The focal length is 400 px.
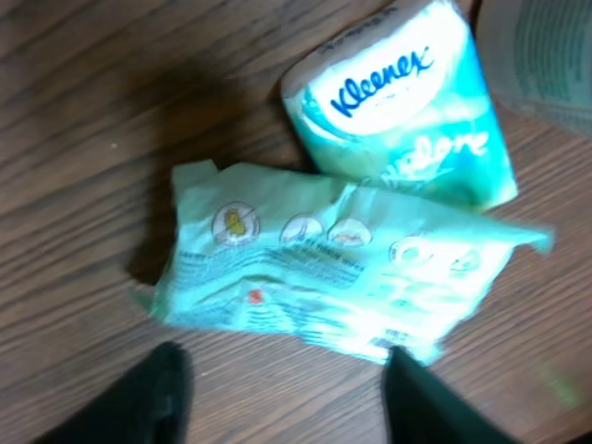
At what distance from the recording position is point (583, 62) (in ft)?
0.35

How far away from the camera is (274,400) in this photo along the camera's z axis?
0.21 meters

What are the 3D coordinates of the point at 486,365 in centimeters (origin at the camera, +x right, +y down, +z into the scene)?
(11.5, 8.7, 24.5)

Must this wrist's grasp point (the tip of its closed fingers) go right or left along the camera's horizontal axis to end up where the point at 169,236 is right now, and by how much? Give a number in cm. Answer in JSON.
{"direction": "left", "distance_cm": 4.3}

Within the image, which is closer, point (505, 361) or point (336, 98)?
point (336, 98)

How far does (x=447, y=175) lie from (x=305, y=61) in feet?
0.20

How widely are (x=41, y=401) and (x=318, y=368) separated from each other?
0.13 meters

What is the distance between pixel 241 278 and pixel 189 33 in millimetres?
75

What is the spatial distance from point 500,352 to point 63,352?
23.3 cm

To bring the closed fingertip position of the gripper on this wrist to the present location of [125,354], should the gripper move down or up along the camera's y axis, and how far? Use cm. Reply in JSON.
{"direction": "down", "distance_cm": 2.4}

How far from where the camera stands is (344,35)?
0.414 feet

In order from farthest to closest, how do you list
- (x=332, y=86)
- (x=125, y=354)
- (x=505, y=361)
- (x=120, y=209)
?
1. (x=505, y=361)
2. (x=125, y=354)
3. (x=120, y=209)
4. (x=332, y=86)

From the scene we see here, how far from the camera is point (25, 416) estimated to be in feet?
0.57

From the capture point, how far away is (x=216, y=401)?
200mm

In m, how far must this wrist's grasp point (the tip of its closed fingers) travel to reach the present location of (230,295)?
0.04

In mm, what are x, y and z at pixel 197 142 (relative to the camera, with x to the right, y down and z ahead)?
(-33, -27, 135)

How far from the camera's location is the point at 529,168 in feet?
0.59

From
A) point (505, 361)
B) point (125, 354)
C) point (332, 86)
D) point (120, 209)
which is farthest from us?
point (505, 361)

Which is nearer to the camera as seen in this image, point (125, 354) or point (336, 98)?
point (336, 98)

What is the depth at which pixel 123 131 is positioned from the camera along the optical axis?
0.416 ft

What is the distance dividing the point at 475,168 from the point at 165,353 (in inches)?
4.35

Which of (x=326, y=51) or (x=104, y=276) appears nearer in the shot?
(x=326, y=51)

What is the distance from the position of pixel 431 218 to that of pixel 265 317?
0.06 m

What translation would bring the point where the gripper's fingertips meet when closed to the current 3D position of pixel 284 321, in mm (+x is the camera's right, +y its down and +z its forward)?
(0, -1, 37)

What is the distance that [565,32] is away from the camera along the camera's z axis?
11.0cm

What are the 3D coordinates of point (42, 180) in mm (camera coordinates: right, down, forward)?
(-83, -14, 127)

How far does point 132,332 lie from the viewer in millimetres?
166
